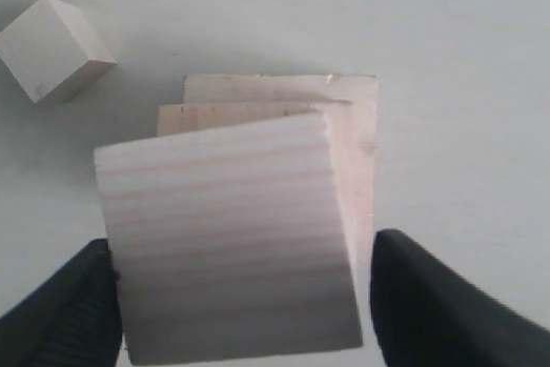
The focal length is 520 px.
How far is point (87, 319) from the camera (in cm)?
9.6
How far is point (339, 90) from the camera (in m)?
0.210
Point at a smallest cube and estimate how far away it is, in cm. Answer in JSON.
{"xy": [48, 48], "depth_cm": 27.1}
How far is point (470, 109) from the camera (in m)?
0.278
